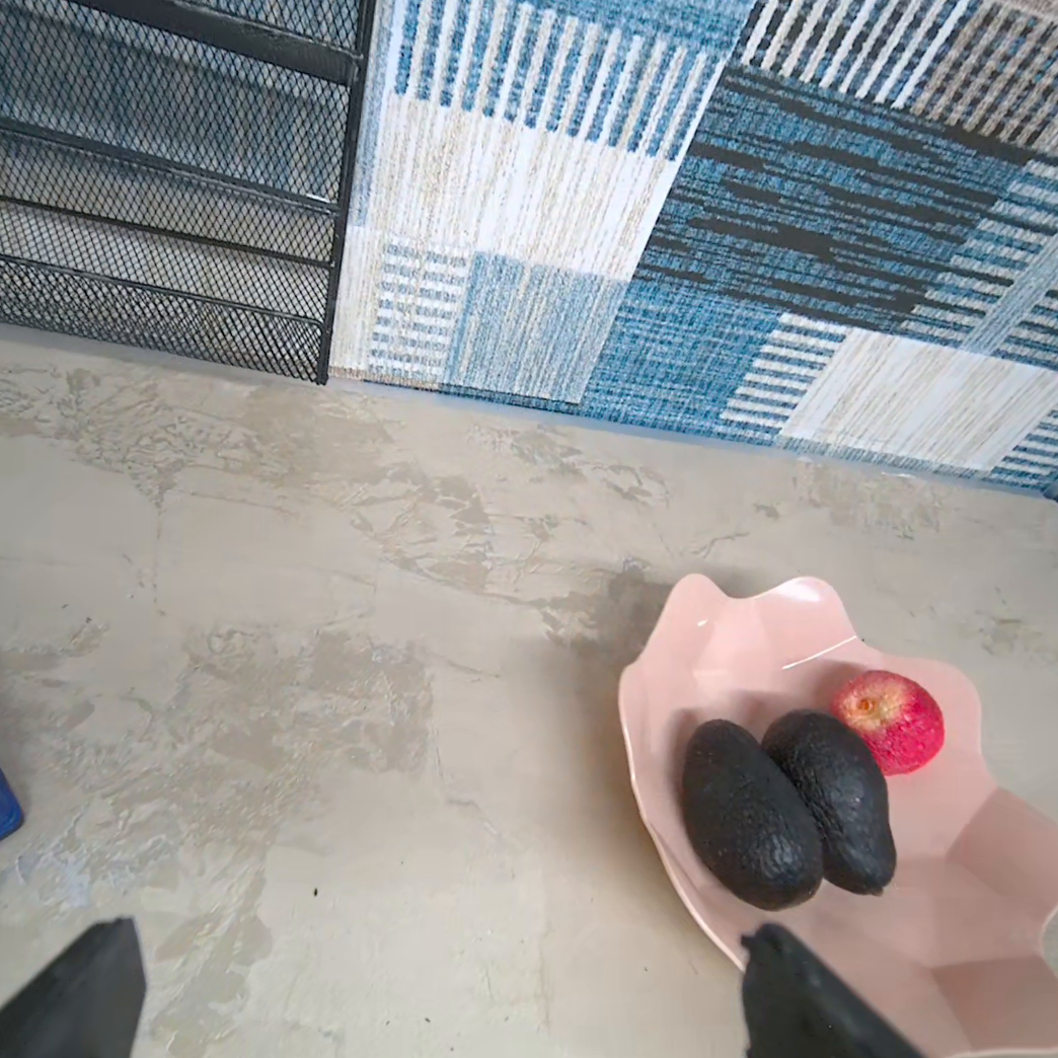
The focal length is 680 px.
The horizontal direction the pale pink scalloped fruit bowl at pixel 936,948 must move in the image to reach the avocado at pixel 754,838 is left.
The move from the small red apple at pixel 883,703 to the pale pink scalloped fruit bowl at pixel 936,948 in camera left/right, up/down and forward/back is 7mm to the right, 114mm down and 33mm back.
